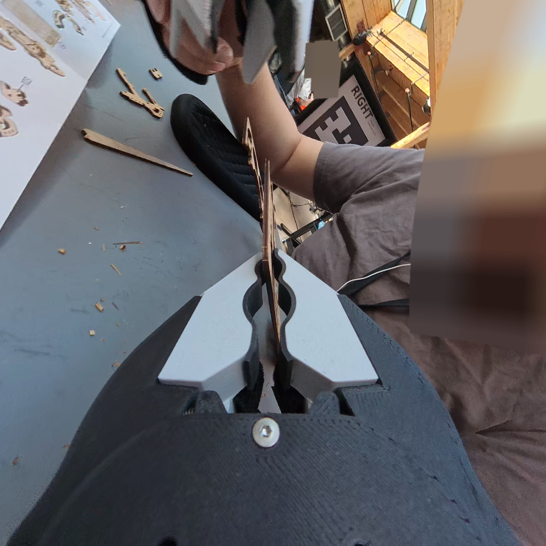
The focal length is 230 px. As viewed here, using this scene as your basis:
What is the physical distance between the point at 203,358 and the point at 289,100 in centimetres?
319.0

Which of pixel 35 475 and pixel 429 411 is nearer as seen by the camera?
pixel 429 411

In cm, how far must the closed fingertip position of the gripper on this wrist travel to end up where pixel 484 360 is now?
27.9

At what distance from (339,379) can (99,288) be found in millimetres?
123

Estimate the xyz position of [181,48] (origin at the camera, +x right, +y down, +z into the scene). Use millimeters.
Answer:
(-65, -160, 163)

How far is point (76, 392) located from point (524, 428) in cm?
37.1

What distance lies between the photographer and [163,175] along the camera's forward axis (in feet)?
0.651

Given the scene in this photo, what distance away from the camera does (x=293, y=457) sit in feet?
0.152

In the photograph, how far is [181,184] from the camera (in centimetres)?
21.6

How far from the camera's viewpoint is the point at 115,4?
0.252 metres

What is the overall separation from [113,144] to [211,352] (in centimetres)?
17.3

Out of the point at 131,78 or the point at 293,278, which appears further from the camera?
the point at 131,78

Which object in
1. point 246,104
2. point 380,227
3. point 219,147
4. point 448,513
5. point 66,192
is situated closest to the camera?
point 448,513

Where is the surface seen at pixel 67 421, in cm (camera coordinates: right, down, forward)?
(-8.0, 5.8, 8.9)

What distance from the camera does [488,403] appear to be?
0.793 ft

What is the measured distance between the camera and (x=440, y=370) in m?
0.267

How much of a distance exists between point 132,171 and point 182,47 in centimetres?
9.3

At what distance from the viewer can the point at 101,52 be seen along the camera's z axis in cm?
18.0

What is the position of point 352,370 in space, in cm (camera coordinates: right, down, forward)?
(2.3, 2.8, 6.7)

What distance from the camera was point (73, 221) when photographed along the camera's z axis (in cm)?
12.2

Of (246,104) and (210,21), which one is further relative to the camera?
(246,104)

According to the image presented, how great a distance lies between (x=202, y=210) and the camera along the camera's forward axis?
0.748 ft

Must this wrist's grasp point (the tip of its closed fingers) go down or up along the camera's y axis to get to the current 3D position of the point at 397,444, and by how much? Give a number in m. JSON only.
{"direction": "down", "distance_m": 0.050}

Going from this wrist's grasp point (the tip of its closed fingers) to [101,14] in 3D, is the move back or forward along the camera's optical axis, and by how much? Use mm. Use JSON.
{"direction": "forward", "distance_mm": 66}

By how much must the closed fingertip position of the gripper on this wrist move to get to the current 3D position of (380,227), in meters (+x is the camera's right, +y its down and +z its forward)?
(0.167, -0.056, 0.201)

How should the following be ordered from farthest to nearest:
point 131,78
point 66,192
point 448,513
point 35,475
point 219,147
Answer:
point 219,147, point 131,78, point 66,192, point 35,475, point 448,513

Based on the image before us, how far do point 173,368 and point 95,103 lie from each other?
208 millimetres
